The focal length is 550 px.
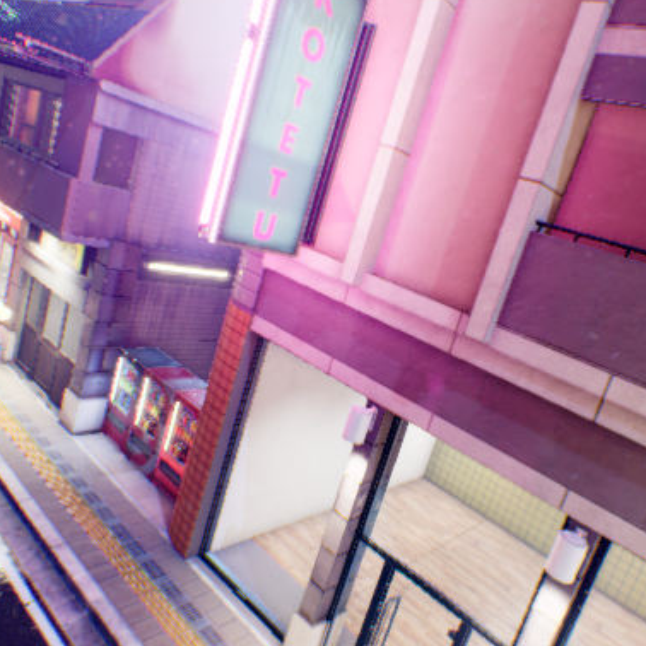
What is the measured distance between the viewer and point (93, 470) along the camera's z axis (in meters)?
11.6

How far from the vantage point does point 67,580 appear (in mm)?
8903

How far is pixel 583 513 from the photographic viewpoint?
17.2 feet

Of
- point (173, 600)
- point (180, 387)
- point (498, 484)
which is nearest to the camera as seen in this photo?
point (173, 600)

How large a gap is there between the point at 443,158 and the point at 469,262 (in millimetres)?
1336

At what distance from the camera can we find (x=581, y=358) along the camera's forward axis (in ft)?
16.8

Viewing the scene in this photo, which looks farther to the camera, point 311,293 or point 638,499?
point 311,293

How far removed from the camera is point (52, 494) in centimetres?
1055

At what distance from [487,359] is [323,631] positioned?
194 inches

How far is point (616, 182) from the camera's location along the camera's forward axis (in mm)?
6152

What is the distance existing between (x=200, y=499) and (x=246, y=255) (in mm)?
4163

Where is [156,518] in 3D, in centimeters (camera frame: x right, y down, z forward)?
(-302, 366, 1059)

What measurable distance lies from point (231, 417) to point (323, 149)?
4568 mm

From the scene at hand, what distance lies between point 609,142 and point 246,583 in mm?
8733

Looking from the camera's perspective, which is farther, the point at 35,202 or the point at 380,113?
the point at 35,202

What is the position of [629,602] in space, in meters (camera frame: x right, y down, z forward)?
(6.87, 6.25, 11.34)

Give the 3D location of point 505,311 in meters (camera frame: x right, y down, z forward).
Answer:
(1.99, -0.12, 5.71)

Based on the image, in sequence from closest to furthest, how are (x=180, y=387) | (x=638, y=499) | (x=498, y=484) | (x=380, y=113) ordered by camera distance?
1. (x=638, y=499)
2. (x=380, y=113)
3. (x=180, y=387)
4. (x=498, y=484)

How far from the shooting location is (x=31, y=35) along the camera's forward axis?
13517 millimetres

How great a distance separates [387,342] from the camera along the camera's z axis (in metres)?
7.02

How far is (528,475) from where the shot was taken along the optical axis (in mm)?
5659

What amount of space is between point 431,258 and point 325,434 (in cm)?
578

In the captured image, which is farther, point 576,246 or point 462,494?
point 462,494
